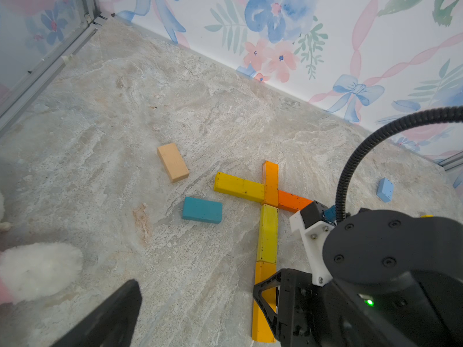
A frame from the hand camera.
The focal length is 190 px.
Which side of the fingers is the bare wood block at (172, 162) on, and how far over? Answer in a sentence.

With respect to the gripper tips, the lateral displacement of the bare wood block at (172, 162) is 9.8 centimeters left.

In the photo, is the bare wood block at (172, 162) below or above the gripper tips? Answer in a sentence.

The bare wood block at (172, 162) appears above the gripper tips in the photo.

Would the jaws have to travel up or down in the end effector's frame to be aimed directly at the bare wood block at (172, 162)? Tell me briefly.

Go down.

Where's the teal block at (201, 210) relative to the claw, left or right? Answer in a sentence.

The lateral correction needed for the teal block at (201, 210) is to the left.

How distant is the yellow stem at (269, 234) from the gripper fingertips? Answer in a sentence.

The yellow stem at (269, 234) sits 23.1 centimeters from the gripper's fingertips.

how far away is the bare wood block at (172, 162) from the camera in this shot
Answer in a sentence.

In this image, the depth of the bare wood block at (172, 162) is roughly 31.0 centimeters.

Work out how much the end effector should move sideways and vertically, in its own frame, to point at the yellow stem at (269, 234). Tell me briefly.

You'd move 5.6 centimeters right and 13.4 centimeters down.

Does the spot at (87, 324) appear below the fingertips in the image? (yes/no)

Yes.

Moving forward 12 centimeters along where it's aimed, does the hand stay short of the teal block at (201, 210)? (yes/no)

Yes

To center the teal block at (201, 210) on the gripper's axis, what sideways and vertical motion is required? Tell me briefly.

Move the gripper 4.9 centimeters left and 8.8 centimeters down.

